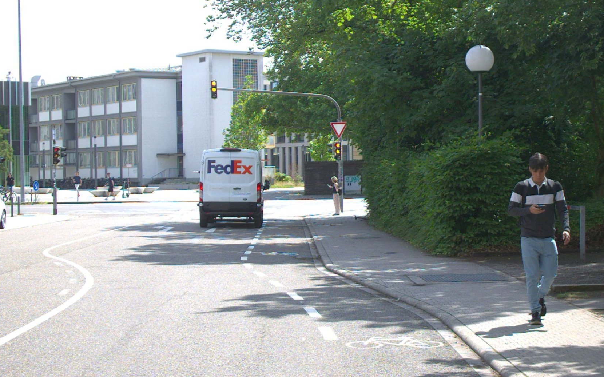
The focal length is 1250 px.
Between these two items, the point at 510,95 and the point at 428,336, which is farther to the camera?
the point at 510,95

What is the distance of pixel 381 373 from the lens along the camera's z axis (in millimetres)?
9884

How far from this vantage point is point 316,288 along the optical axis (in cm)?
1762

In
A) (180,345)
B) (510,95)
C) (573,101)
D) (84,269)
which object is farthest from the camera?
(510,95)

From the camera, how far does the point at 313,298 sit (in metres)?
16.1

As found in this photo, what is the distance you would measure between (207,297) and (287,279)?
10.8 ft

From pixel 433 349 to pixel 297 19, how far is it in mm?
30179

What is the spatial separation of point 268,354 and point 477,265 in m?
10.4

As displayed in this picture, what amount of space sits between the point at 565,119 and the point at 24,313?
19.9 m

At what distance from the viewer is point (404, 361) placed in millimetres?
10692

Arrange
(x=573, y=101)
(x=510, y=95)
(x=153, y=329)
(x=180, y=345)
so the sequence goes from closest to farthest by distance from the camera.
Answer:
1. (x=180, y=345)
2. (x=153, y=329)
3. (x=573, y=101)
4. (x=510, y=95)

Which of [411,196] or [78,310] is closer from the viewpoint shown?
[78,310]

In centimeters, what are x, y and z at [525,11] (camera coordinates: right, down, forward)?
(371, -292, 2074)

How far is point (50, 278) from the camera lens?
1949 centimetres

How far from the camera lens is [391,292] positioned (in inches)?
658

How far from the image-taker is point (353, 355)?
10.9 m

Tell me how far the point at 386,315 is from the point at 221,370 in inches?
170

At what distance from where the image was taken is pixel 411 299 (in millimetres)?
15502

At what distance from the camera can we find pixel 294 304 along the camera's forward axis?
15.4 metres

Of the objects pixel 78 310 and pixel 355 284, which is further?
pixel 355 284

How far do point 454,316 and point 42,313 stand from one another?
184 inches

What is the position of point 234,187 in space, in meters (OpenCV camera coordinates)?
(-2.14, -0.04, 39.46)

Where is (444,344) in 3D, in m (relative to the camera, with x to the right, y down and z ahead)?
(1.32, 1.44, 11.58)
